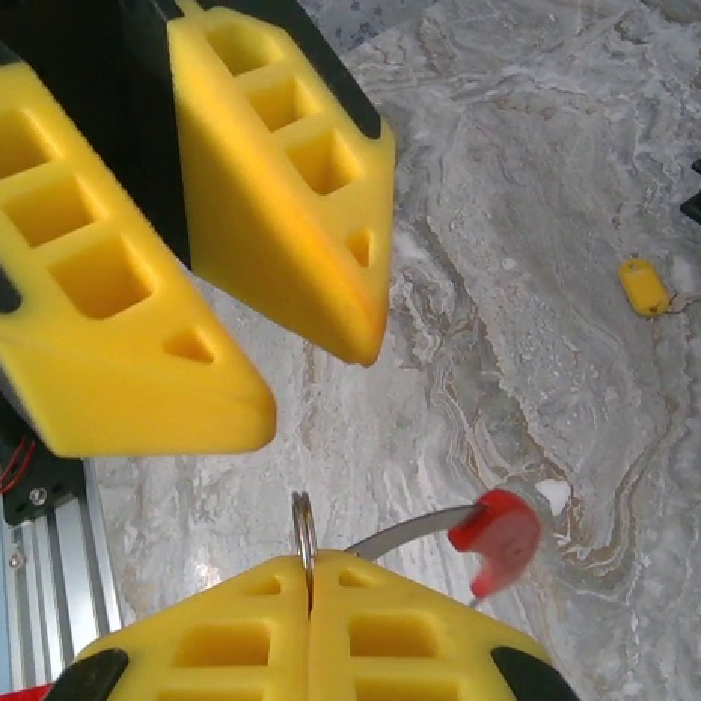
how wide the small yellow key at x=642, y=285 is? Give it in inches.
about 1.0 in

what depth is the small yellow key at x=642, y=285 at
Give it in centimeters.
about 39.7 cm

